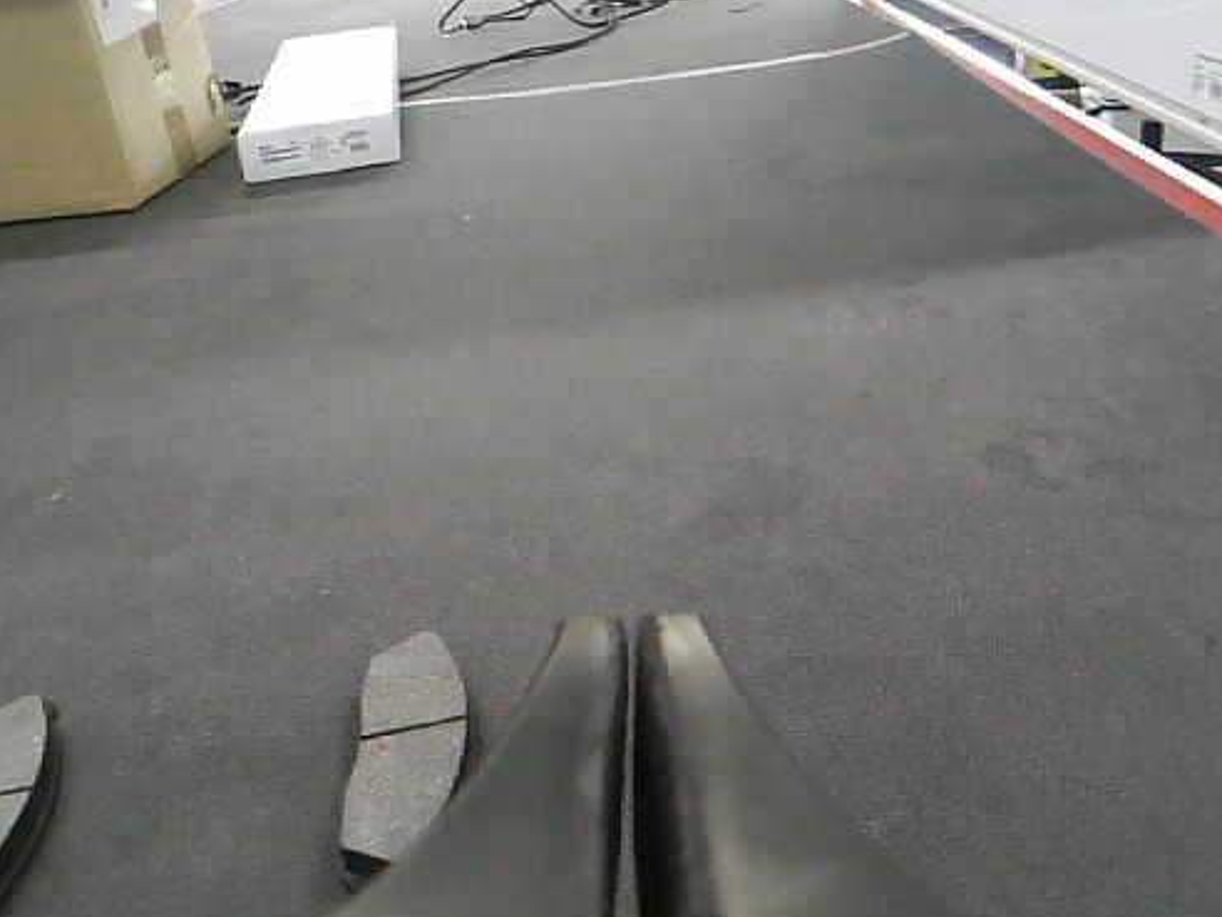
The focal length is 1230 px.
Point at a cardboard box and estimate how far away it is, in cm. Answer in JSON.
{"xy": [18, 53], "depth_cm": 101.5}
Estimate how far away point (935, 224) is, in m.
0.797
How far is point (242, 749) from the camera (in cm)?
39.9
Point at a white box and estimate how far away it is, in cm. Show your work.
Position in the image: (321, 115)
Endpoints: (248, 114), (396, 93)
Size in pixels = √((396 − 248)² + (114 − 93)²) = 149 px
Physical size ≈ 14.1 cm
Depth = focal length × physical size / size in pixels = 1230 × 14.1 / 149 = 116.4 cm
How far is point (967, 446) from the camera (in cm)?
52.3
